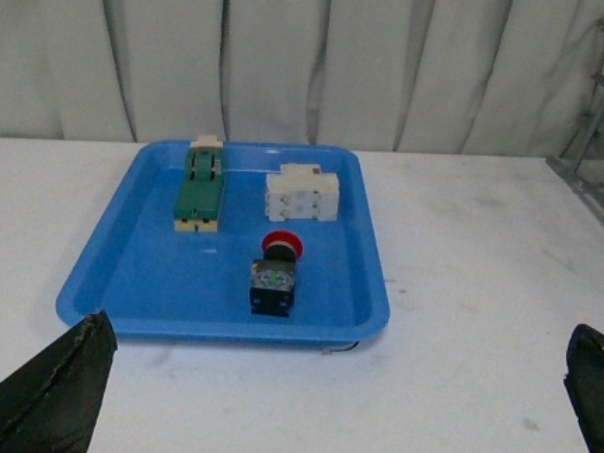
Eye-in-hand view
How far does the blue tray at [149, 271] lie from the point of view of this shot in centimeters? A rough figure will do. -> 51 cm
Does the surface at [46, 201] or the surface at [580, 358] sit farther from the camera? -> The surface at [46, 201]
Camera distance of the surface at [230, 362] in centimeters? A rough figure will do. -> 43 cm
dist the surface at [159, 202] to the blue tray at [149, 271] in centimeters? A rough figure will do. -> 12 cm
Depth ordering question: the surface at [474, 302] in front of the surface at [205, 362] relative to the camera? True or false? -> False
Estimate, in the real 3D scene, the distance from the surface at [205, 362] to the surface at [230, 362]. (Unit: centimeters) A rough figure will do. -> 2 cm
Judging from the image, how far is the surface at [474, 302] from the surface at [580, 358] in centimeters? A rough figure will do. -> 42 cm
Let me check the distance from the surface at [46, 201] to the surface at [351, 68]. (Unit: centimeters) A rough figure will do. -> 38 cm
